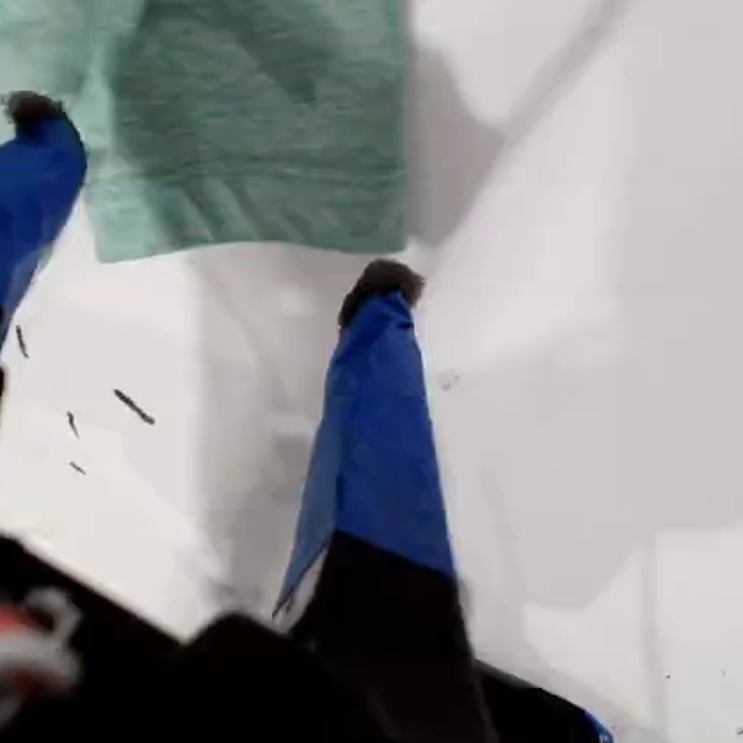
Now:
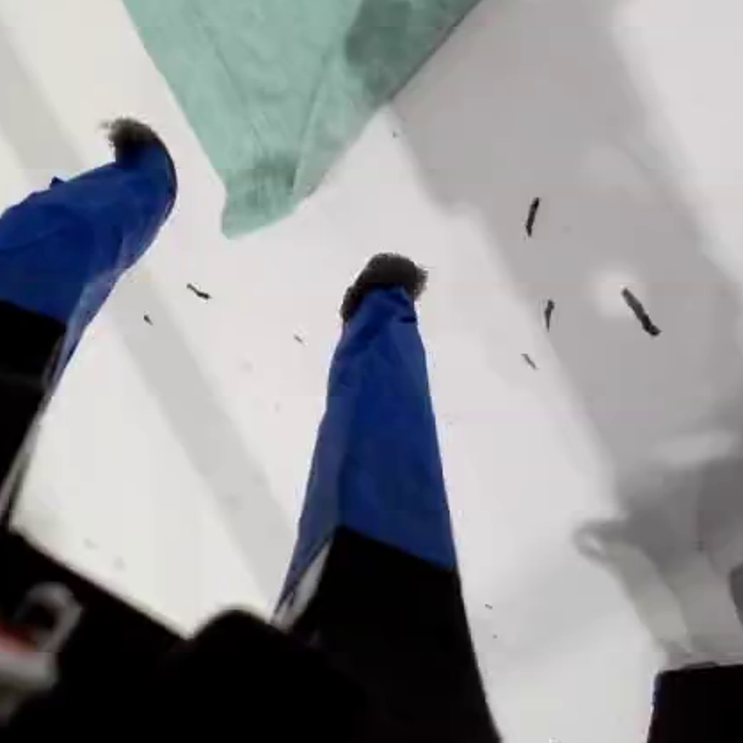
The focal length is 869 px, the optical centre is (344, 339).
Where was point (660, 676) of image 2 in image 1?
hidden
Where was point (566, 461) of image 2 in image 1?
[98, 486]
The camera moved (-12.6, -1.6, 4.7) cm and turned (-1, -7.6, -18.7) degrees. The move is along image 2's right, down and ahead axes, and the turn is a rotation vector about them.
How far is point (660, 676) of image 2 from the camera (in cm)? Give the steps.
In image 1: hidden, so can't triangulate
Depth by eye ≈ 27.7 cm
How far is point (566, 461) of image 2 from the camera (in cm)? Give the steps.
In image 1: (98, 486)
Lens distortion: small
With the camera's turn undone = (98, 486) rotated by (1, 7.6, 18.7) degrees = (187, 401)
Shift in x = 187 − 566 = -379 px
Pixels from centre = 187 − 344 = -157 px
Depth = (focal length × move right − pixels from centre × move ahead) / shift = (869 × (-12.6) − (-157) × 4.7) / (-379) = (-10949.4 − (-737.9)) / (-379) = -10211.5 / (-379) = 26.9 cm
